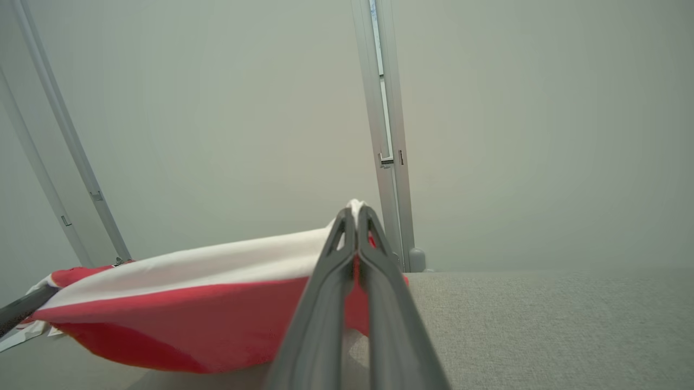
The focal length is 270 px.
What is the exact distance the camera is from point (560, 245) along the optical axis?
1.673 ft

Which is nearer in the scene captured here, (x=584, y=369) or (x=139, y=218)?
(x=584, y=369)

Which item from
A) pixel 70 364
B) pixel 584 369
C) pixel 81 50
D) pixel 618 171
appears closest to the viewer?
pixel 584 369

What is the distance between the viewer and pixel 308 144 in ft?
1.947

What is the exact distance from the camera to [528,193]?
0.501 meters

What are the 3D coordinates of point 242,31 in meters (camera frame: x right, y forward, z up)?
(-0.222, 0.568, 0.350)

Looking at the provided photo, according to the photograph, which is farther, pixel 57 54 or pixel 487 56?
pixel 57 54

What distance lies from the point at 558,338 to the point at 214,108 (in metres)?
0.724

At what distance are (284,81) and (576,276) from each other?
0.594 metres

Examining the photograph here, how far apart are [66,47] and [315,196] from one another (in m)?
0.821

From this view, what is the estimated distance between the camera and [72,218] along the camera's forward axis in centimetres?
75.9

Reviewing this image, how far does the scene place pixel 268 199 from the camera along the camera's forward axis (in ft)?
2.154

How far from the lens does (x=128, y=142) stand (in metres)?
0.727

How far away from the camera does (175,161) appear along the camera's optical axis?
0.702 meters

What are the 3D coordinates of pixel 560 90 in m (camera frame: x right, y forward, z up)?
(0.373, 0.447, 0.179)

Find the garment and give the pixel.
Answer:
[216, 292]

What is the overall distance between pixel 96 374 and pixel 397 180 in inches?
20.80

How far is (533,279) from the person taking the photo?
0.326 meters
